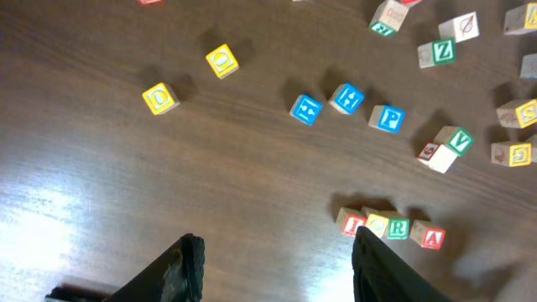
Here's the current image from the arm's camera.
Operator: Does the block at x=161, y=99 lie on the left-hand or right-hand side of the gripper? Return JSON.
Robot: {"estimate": "left"}
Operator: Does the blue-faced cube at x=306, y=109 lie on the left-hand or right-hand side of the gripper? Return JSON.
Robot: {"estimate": "right"}
